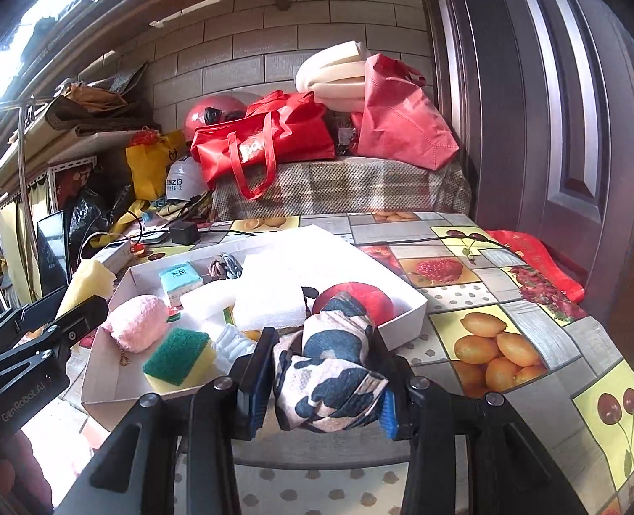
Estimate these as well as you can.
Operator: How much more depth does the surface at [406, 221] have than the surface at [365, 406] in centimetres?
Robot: 43.6
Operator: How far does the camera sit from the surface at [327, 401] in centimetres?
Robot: 7.1
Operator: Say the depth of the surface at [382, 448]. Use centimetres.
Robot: 13.0
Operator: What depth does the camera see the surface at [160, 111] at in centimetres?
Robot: 87.7
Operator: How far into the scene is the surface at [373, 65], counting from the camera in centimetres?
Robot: 52.2
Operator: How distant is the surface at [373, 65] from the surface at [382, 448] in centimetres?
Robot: 73.7
